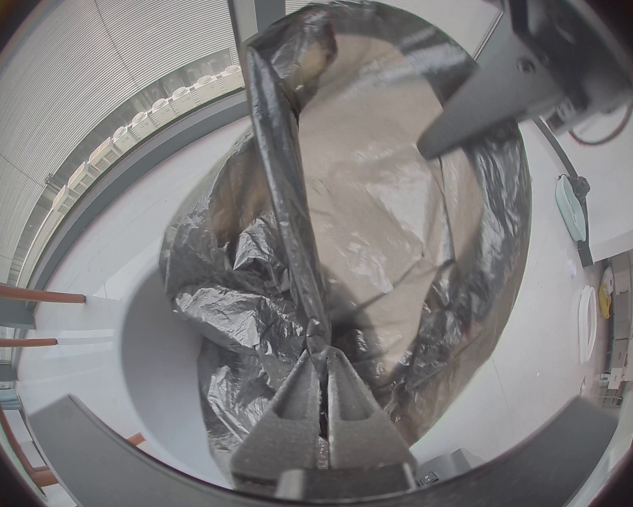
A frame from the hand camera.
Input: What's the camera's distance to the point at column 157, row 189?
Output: 0.388 m
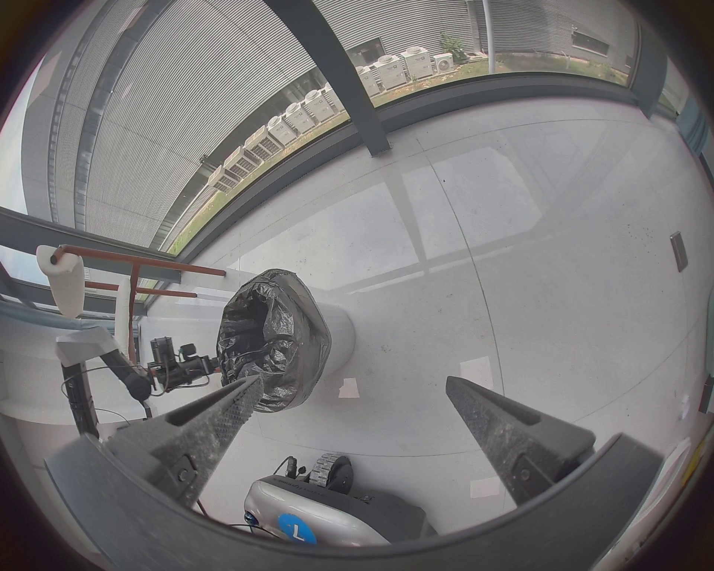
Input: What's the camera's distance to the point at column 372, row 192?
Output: 0.510 m
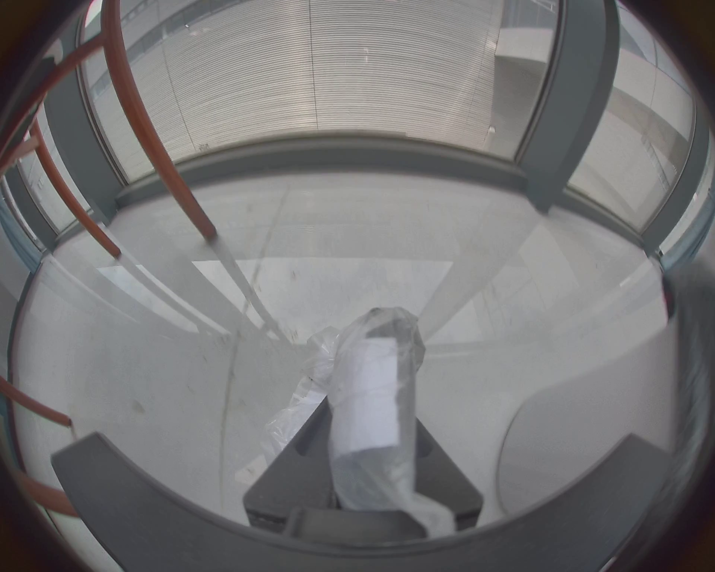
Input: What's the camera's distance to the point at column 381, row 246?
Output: 0.292 m
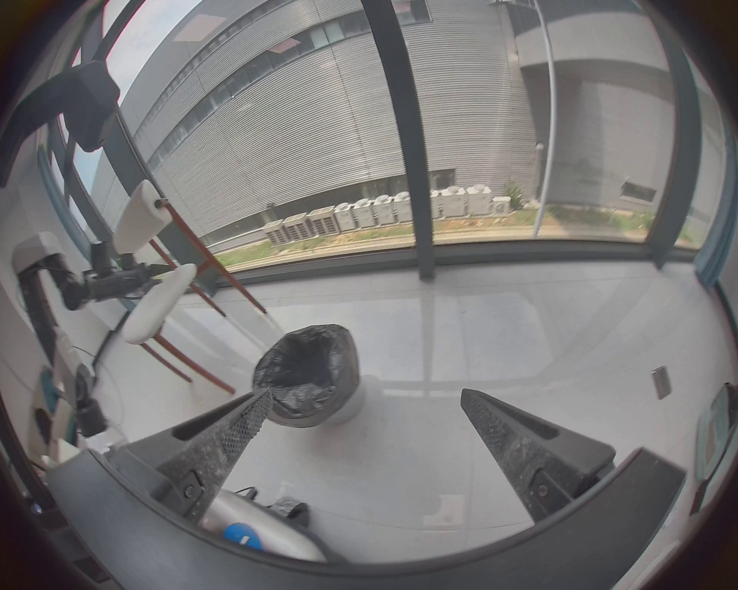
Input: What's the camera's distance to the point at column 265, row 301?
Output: 1.014 m
